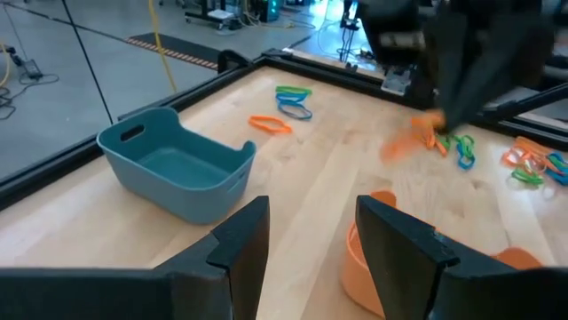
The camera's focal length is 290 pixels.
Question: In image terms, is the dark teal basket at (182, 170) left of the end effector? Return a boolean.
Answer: true

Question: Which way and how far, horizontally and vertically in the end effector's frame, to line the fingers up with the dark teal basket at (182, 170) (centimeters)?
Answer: left by 13.8 / down by 7.3

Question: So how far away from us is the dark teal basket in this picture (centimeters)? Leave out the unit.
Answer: 35.2

